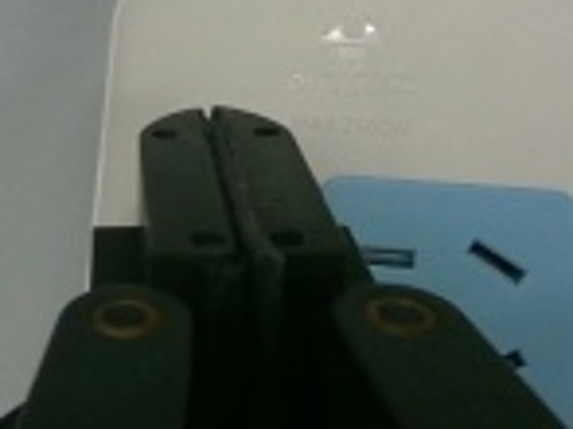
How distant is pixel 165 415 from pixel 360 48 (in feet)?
0.244

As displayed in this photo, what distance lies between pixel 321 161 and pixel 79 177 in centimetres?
5.1

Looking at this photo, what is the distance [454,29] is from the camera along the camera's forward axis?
0.403 feet

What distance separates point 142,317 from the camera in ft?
0.242

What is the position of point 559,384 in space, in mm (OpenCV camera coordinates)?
(34, 21, 118)

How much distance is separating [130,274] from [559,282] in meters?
0.061

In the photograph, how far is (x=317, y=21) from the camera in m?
0.123

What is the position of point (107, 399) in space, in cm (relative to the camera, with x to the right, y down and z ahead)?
(-1.3, 1.4, 6.3)

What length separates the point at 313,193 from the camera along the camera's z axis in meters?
0.087

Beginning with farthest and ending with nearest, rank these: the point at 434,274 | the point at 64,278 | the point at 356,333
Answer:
1. the point at 64,278
2. the point at 434,274
3. the point at 356,333

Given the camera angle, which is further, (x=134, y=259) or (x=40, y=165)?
(x=40, y=165)

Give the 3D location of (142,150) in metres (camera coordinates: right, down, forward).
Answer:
(-0.016, -0.007, 0.092)

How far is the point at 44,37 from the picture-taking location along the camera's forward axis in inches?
5.99

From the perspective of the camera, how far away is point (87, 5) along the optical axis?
153mm

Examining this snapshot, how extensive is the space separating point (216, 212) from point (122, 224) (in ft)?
0.058

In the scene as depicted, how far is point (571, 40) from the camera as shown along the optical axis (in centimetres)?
12.3

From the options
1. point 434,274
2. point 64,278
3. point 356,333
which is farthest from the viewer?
point 64,278

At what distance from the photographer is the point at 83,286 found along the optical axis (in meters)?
0.147

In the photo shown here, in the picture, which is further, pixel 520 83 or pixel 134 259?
pixel 520 83

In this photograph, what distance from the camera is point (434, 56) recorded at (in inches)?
4.81

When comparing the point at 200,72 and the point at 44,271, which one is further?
the point at 44,271
